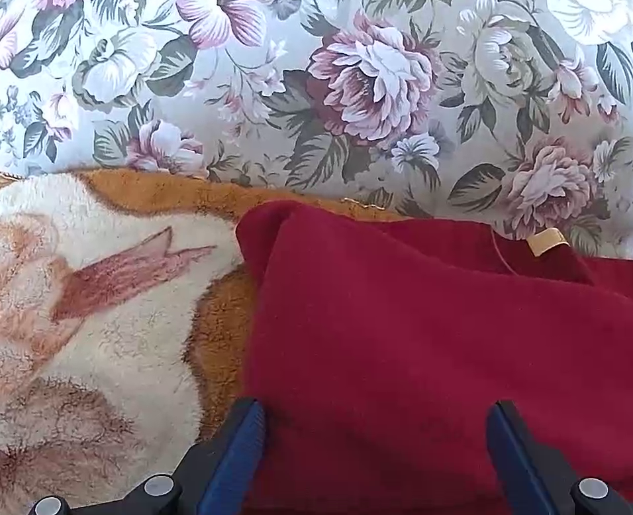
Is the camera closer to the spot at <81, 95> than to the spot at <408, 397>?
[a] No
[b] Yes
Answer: a
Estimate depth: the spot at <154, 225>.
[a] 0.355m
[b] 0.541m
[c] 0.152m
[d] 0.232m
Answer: d
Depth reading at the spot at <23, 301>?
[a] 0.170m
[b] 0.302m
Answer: a
